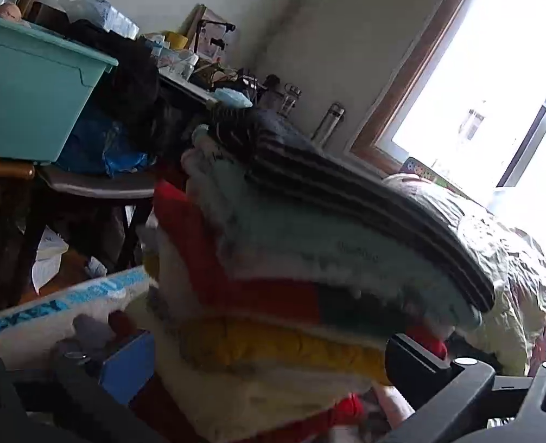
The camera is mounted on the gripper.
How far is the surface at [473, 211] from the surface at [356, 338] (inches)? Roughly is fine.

51 in

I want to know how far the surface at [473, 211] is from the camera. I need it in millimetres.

1414 mm

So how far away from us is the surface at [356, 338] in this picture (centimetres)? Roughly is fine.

34 cm

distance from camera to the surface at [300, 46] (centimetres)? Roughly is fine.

208 cm

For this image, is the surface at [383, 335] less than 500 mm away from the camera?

Yes

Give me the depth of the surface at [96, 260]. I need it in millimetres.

1402 mm

